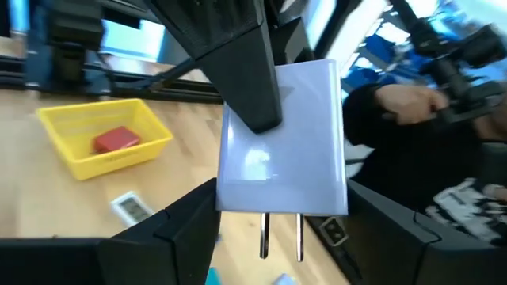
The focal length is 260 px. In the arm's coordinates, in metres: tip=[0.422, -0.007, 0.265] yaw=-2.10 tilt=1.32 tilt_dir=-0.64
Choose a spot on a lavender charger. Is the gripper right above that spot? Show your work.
Lavender charger: at (281, 135)
Where the gripper would land: (279, 189)
Error right in the image ≈ -0.012 m
Error up in the image ≈ -0.002 m
Image right, in the arm's axes = (cos(yaw), sin(yaw)) = (cos(-2.10), sin(-2.10)) = (-0.505, -0.863)
Image up, in the arm's axes = (-sin(yaw), cos(yaw)) = (0.863, -0.505)
Move = error right × image right + error up × image up = -0.012 × (-0.505, -0.863) + (-0.002) × (0.863, -0.505) = (0.004, 0.011) m
Target = tip + move = (0.422, -0.007) + (0.004, 0.011) = (0.426, 0.004) m
Distance to move = √(0.004² + 0.011²) = 0.012 m
Lined up (within 0.02 m)? 0.012 < 0.02, so yes
